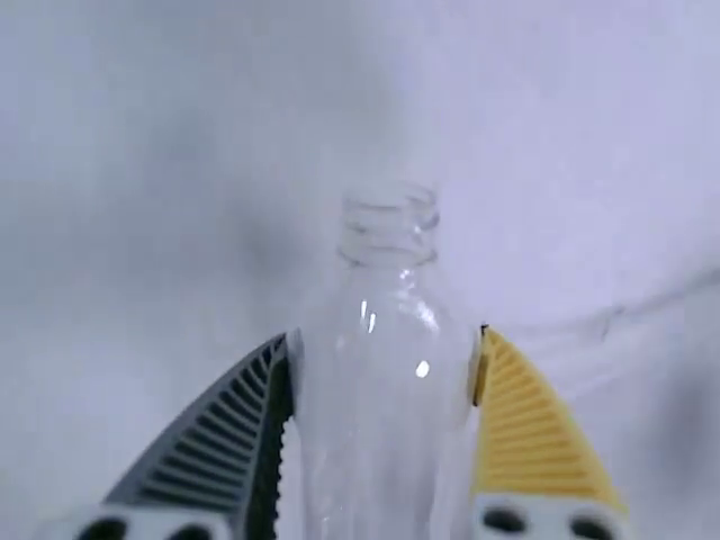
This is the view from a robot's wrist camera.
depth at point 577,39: 162 millimetres.
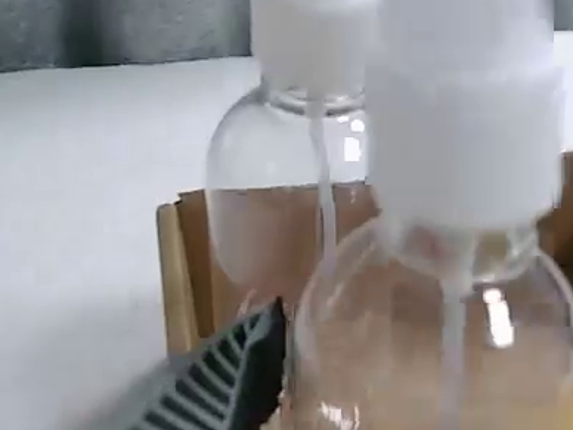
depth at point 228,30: 375 millimetres.
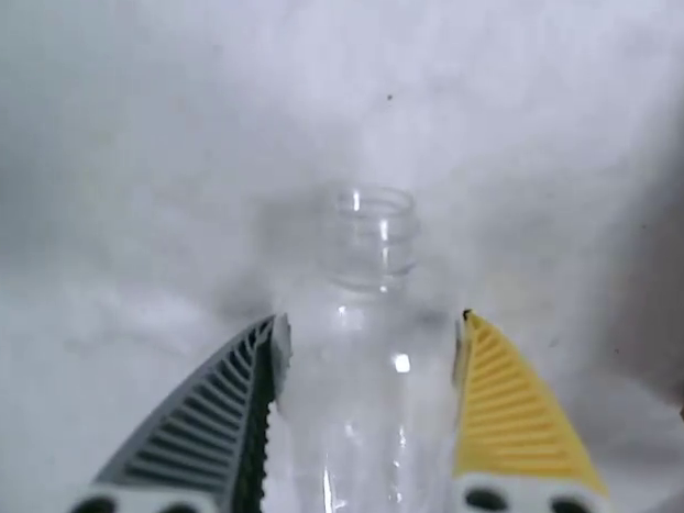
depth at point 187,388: 100 millimetres.
